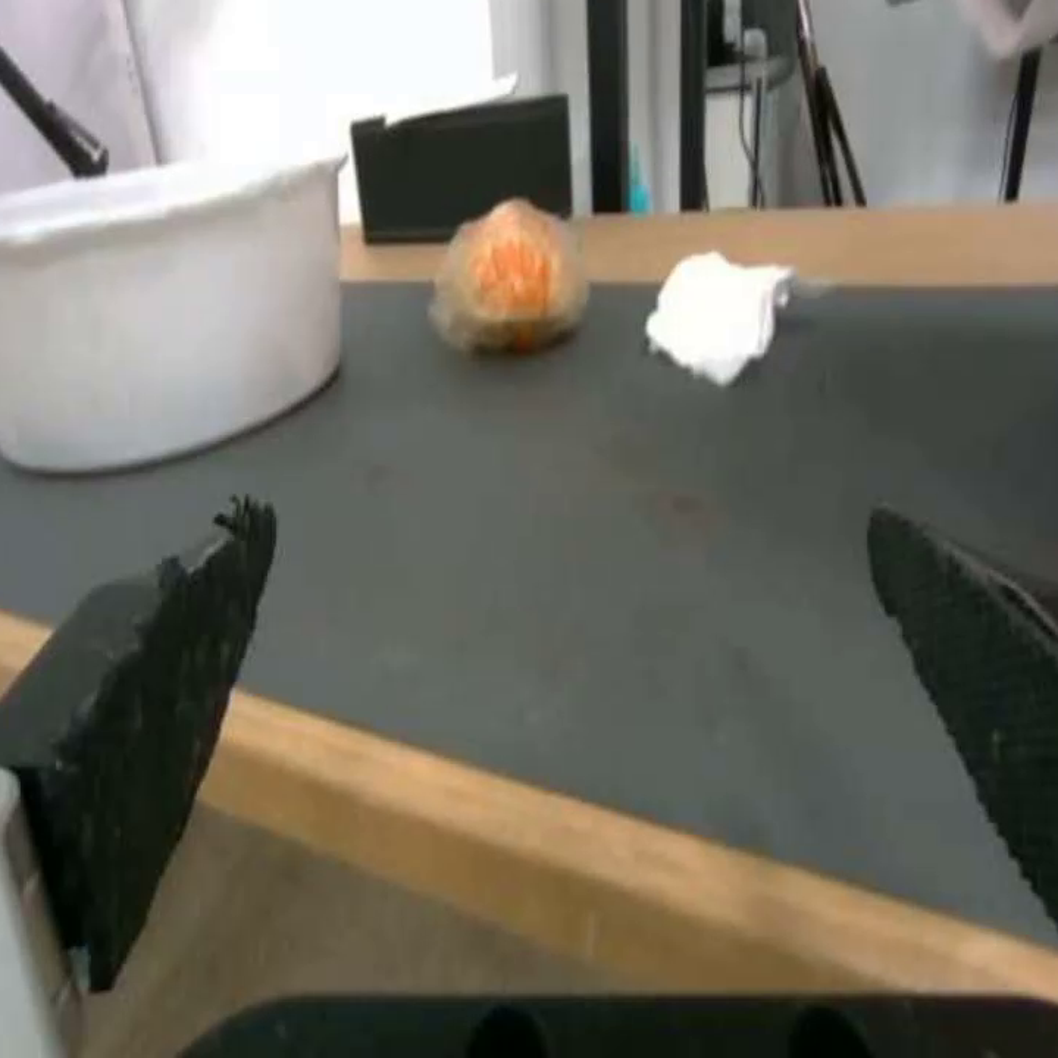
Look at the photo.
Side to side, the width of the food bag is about 3.4 inches.
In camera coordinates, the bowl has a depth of 12.3 inches.
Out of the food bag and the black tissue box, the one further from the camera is the black tissue box.
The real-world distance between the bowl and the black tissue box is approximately 17.3 inches.
